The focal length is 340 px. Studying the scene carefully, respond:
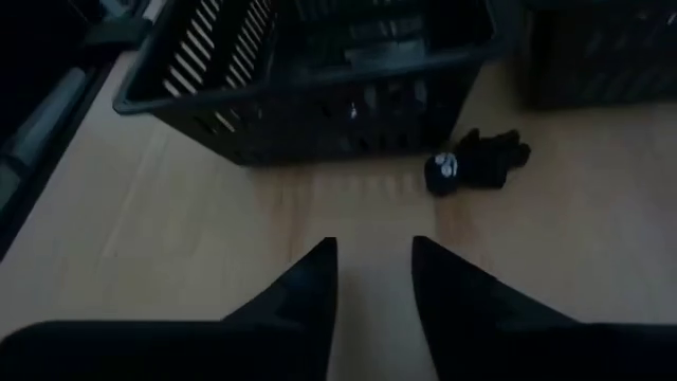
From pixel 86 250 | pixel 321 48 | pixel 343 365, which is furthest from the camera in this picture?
pixel 321 48

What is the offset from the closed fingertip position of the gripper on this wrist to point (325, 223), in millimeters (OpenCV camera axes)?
(-16, -7, 17)

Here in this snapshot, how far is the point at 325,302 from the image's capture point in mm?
77

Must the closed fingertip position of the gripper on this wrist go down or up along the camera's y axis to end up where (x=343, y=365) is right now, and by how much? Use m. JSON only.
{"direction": "down", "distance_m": 0.033}

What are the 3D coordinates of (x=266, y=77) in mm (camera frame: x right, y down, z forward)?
(-37, -57, 173)

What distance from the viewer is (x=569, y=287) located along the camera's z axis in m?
0.097

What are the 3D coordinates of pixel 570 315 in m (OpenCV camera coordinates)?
(0.063, 0.034, 0.094)

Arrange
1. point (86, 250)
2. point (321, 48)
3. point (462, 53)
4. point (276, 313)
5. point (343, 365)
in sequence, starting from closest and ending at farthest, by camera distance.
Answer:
point (276, 313)
point (462, 53)
point (343, 365)
point (86, 250)
point (321, 48)

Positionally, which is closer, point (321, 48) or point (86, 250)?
point (86, 250)

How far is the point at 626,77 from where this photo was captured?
109mm

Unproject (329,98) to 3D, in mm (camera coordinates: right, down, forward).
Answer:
(-3, -26, 96)

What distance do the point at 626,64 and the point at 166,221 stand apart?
0.570 feet

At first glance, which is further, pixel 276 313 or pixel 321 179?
pixel 321 179

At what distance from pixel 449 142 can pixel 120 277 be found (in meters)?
0.140

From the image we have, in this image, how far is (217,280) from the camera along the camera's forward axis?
0.412 feet

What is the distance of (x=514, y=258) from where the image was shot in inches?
4.13

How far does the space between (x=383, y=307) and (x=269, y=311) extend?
0.054 meters

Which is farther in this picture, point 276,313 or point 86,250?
point 86,250

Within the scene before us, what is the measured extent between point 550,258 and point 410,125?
58 millimetres

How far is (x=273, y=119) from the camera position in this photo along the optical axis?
107 millimetres

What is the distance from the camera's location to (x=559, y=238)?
0.105 m

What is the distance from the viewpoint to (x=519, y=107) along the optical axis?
13.2cm

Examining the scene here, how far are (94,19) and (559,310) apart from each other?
334mm

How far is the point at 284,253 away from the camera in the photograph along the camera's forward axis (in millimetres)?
125

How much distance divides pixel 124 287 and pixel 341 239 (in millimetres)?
88

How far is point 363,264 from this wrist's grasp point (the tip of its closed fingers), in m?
0.009

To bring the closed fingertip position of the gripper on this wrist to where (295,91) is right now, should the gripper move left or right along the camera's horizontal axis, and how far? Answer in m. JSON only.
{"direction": "left", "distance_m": 0.022}
